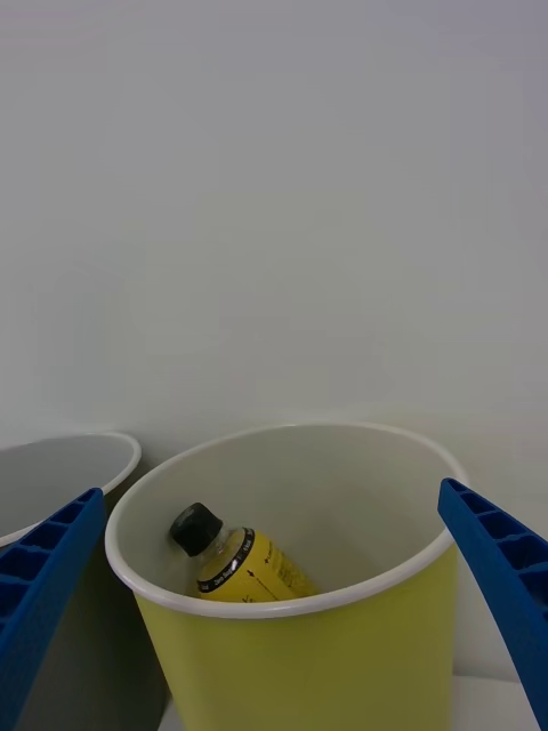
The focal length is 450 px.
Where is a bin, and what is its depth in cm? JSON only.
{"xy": [308, 658], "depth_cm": 18.3}
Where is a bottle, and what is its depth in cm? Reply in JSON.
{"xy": [246, 561], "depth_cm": 24.6}
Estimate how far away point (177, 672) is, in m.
0.22
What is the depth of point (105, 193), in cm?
36.2
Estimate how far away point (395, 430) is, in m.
0.32
